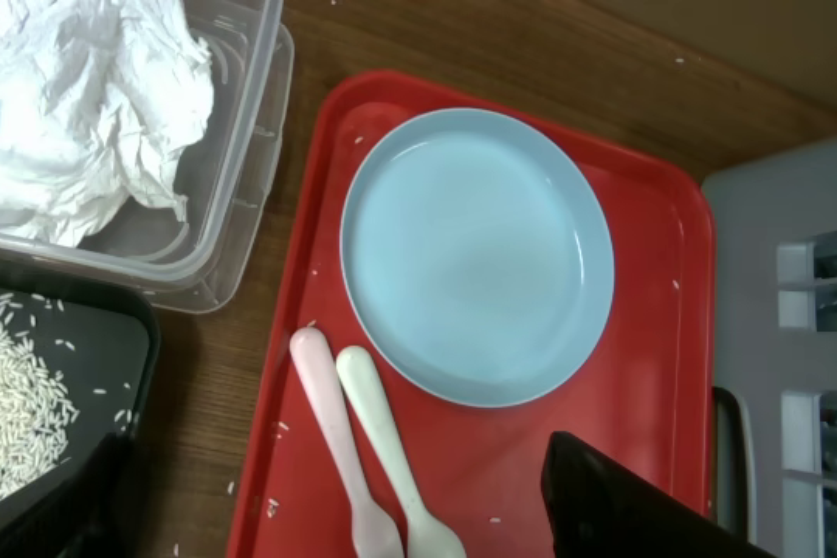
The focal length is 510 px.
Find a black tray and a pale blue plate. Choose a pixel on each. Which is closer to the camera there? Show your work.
Black tray: at (106, 320), depth ≈ 26.6 cm
Pale blue plate: at (478, 256), depth ≈ 32.4 cm
Compare the depths: 26.6 < 32.4
Answer: black tray
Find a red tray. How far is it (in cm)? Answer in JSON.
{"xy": [633, 402], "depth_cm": 33.7}
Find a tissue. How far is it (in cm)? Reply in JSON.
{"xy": [58, 123], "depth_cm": 23.5}
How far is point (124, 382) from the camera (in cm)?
26.4
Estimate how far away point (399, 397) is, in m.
0.297
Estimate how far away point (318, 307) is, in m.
0.296
